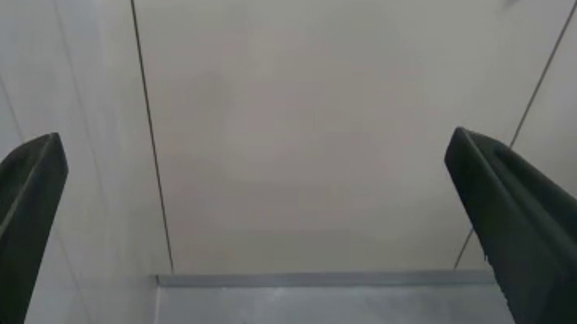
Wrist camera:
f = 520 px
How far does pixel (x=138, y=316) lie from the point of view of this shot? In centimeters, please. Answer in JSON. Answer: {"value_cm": 61.8}
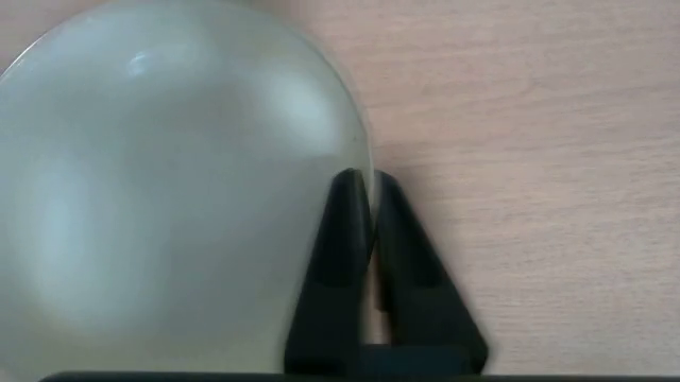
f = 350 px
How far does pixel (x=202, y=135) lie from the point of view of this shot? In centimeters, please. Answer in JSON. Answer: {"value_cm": 14.3}
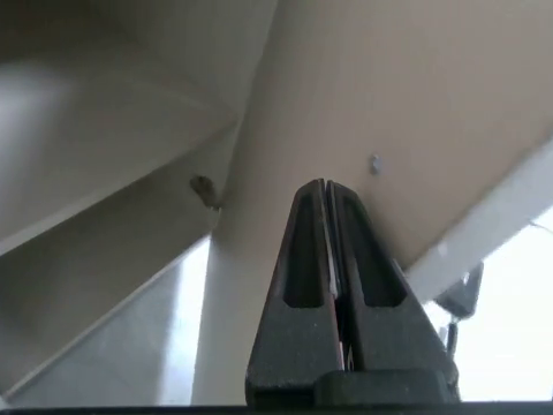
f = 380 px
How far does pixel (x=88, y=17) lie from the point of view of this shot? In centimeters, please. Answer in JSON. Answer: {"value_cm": 57.8}
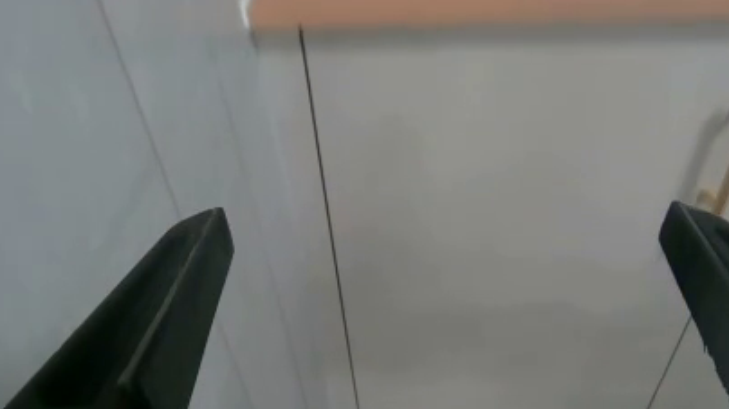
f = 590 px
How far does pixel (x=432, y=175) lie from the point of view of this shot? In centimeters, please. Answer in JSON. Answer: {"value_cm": 49.6}
